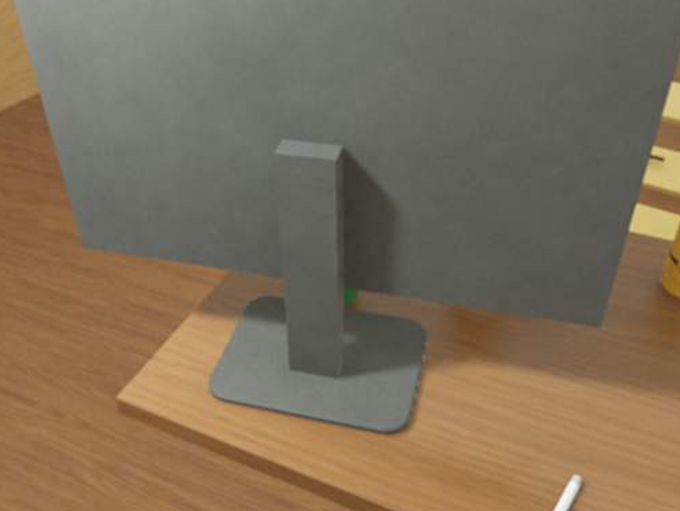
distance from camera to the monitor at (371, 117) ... 0.62 meters
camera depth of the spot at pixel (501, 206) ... 0.64 meters
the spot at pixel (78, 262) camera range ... 2.49 meters
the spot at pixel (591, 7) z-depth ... 0.53 meters
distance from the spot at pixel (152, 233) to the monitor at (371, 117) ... 0.28 meters
